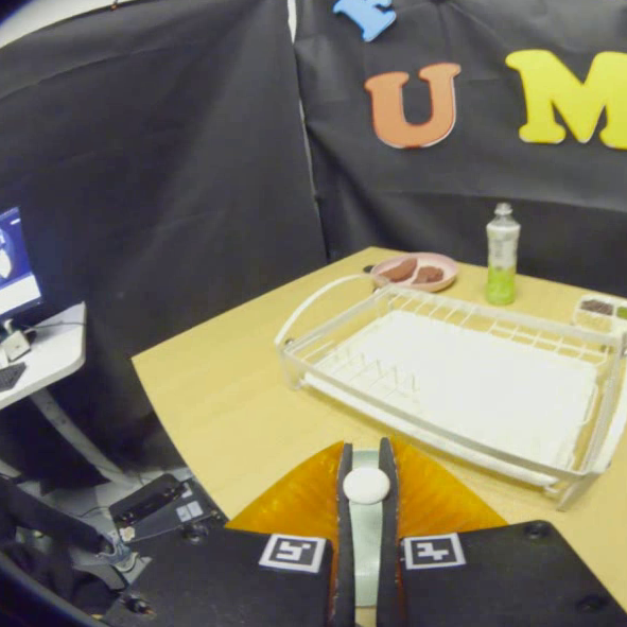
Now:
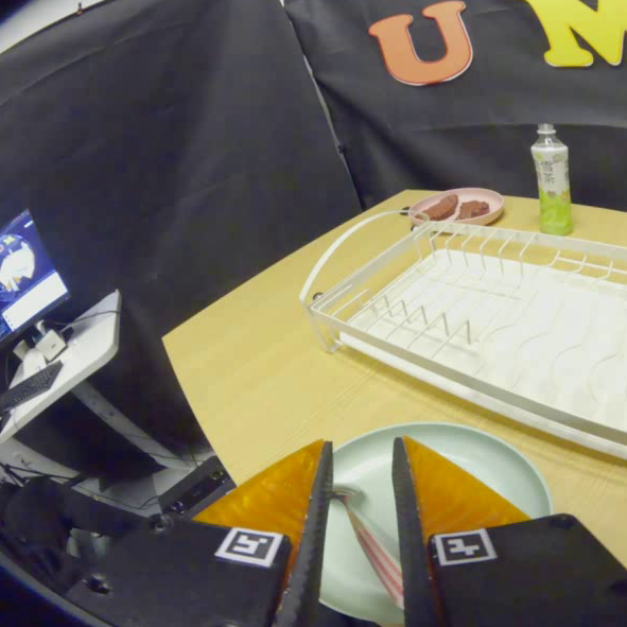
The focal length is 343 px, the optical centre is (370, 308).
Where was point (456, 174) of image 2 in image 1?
[419, 237]
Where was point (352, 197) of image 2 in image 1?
[320, 248]
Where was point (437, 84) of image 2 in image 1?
[416, 148]
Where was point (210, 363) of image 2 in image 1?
[182, 387]
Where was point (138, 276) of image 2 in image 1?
[107, 293]
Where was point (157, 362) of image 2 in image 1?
[118, 379]
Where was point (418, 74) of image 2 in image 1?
[401, 136]
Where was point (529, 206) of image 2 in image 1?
[479, 275]
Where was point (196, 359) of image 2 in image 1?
[169, 382]
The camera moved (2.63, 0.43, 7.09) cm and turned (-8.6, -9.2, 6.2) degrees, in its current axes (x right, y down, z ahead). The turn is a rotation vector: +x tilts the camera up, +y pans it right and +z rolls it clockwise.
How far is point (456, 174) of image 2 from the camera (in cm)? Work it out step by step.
Same point in image 1: (419, 237)
Lens distortion: too large to triangulate
Depth ≈ 84.2 cm
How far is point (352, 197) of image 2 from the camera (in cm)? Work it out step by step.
Same point in image 1: (320, 248)
Lens distortion: too large to triangulate
Depth ≈ 107.9 cm
